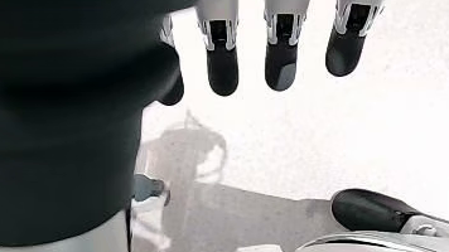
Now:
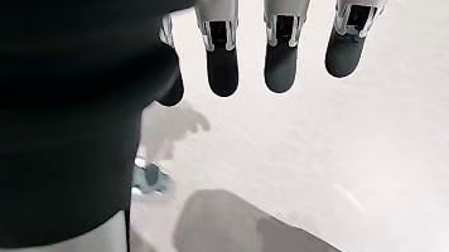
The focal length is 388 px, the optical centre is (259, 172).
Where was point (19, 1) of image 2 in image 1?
on the gripper
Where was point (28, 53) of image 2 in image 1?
on the gripper
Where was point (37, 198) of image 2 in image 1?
on the gripper
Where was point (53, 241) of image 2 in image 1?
on the gripper
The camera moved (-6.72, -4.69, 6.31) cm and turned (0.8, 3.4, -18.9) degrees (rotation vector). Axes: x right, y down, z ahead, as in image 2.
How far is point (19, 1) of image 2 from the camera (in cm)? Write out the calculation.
In image 1: it moves with the camera, so can't triangulate
Estimated depth ~ 4.2 cm
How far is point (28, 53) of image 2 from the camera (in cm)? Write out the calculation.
In image 1: it moves with the camera, so can't triangulate
Estimated depth ~ 4.5 cm
